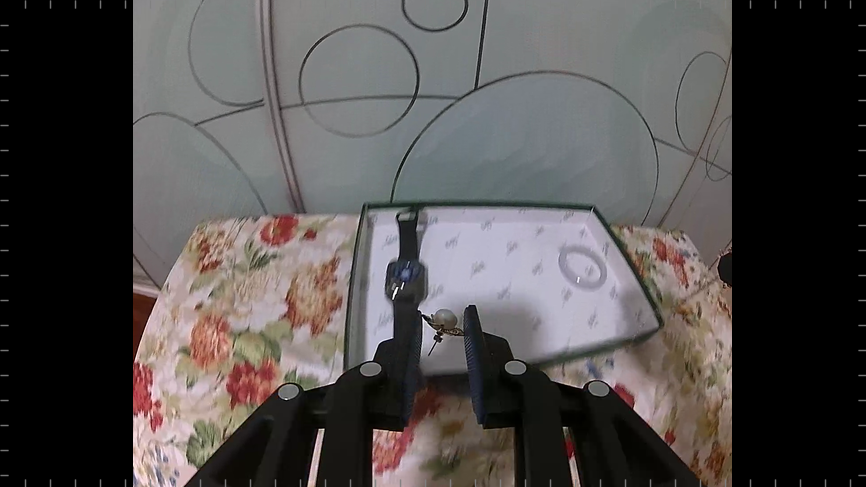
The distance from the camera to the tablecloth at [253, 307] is 25.1 cm.
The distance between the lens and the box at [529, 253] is 32.6 cm.
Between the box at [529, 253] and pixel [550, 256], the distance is 2.8 cm.
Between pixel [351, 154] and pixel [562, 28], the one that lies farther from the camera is pixel [351, 154].
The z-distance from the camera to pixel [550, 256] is 32.4 cm.
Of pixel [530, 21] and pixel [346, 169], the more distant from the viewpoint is pixel [346, 169].
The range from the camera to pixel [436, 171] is 37.0 cm.
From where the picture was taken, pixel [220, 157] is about 31.8 cm away.
